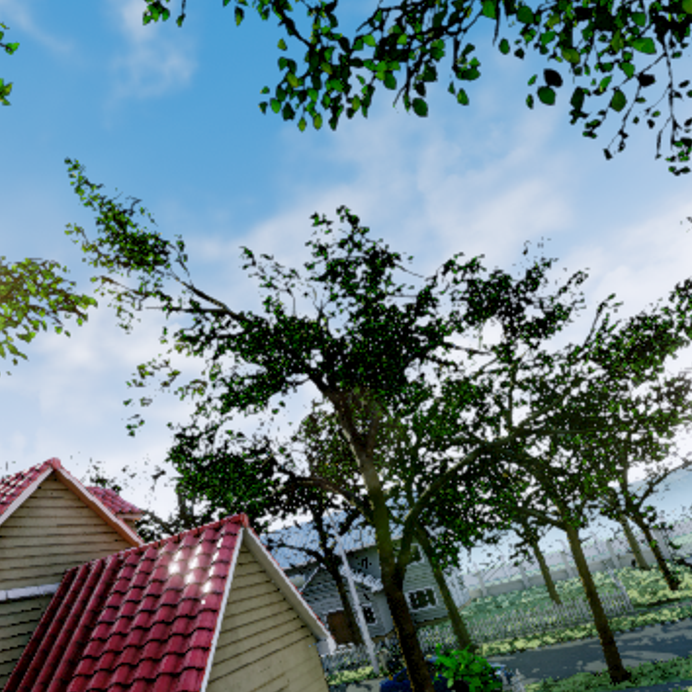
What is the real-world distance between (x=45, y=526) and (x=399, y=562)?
887 centimetres

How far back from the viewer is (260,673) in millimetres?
12319

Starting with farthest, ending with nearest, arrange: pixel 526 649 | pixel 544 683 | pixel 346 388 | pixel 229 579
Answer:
pixel 526 649, pixel 544 683, pixel 346 388, pixel 229 579

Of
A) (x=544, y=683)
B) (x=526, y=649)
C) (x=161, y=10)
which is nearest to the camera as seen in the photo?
(x=161, y=10)

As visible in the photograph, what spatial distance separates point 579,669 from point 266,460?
14861 millimetres

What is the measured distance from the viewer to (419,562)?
43.9m

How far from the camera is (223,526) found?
13466mm

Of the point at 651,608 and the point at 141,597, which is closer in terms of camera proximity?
the point at 141,597

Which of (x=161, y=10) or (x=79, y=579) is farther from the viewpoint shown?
(x=79, y=579)

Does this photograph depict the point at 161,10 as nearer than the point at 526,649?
Yes

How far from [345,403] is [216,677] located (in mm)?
6787

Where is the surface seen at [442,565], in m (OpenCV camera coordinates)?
(2.56, 6.19, 17.52)

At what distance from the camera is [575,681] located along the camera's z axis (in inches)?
806

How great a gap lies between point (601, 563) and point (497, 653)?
2622 centimetres

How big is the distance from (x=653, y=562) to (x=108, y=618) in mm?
48303

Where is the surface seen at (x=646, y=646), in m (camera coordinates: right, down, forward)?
(10.54, 10.94, 23.61)

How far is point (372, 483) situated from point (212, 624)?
5.33m

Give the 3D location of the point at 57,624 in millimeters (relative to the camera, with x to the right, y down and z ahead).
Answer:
(-6535, 6327, 12759)

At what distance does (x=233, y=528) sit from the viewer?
523 inches

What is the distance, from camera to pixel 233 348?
17.2m

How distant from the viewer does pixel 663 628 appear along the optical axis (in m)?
26.0

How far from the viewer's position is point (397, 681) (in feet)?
71.9

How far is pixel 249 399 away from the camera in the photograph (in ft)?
60.1
